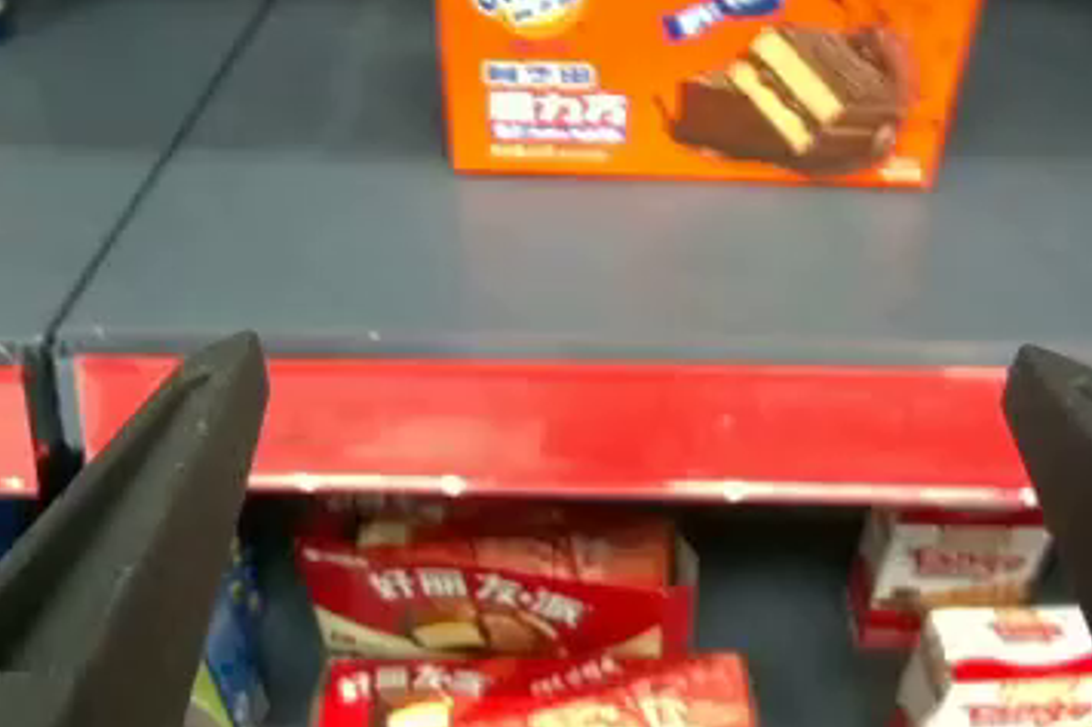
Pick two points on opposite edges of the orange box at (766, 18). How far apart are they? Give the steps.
Physical size ≈ 18.1 cm
Opposite edges: (437, 18), (973, 18)
Size in the image = 973 − 437 = 536 px
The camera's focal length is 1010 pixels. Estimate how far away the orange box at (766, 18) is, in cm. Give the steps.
Distance from the camera = focal length × physical size / size in the image = 1010 × 18.1 / 536 = 34.1 cm
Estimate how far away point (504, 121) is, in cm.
36.5
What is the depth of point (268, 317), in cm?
31.5
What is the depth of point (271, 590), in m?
0.722
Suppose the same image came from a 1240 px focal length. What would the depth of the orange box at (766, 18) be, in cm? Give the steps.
Distance from the camera = focal length × physical size / size in the image = 1240 × 18.1 / 536 = 41.9 cm
